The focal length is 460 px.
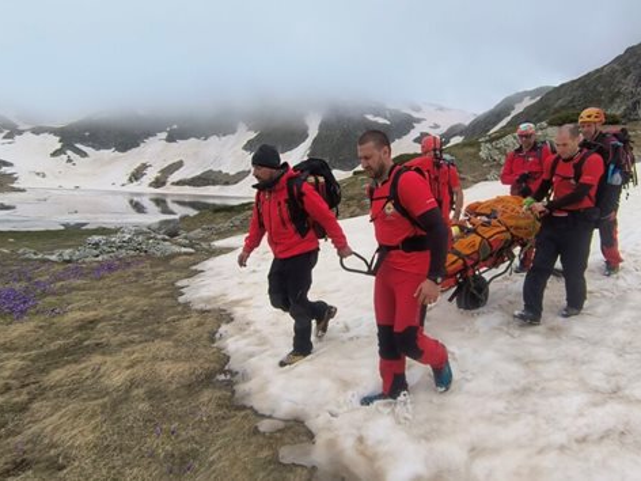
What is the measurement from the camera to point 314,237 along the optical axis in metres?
6.54

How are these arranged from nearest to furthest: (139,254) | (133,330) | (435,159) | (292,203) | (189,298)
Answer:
(292,203) < (435,159) < (133,330) < (189,298) < (139,254)

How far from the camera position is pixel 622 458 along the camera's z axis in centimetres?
377

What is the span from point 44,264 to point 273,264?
1585 cm

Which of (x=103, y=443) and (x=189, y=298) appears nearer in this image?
(x=103, y=443)

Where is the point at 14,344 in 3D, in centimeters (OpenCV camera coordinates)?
(-560, 191, 887)

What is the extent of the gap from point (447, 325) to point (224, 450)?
3.79 meters

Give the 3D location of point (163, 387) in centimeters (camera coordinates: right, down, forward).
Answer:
(-220, 208, 665)

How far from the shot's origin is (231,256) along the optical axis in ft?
55.0

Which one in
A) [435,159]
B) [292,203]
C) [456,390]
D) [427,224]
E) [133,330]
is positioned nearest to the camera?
[427,224]

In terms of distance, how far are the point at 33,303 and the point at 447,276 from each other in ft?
34.2

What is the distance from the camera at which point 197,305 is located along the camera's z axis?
1114 centimetres

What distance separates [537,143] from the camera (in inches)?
366

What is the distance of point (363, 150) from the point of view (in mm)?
4714

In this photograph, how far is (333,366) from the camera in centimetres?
645

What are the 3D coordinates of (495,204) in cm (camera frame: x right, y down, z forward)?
(297, -61, 759)

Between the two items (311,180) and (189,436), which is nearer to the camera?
(189,436)

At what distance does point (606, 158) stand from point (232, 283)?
9.24 meters

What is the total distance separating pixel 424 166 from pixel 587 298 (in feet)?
11.3

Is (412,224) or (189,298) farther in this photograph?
(189,298)

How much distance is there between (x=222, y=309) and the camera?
10.5 m

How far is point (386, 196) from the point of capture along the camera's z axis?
4.74 meters

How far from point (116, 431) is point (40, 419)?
1.24 m
